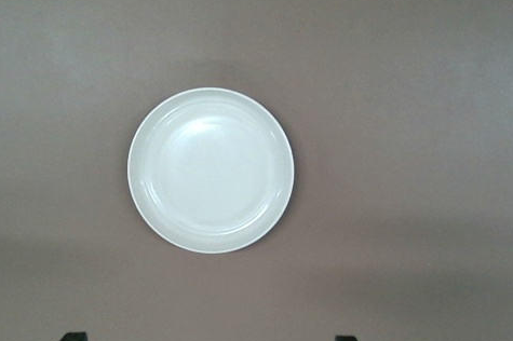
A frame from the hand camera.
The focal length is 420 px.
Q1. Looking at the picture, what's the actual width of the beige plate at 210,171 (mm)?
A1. 200

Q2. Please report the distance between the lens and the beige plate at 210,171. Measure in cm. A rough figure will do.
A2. 52

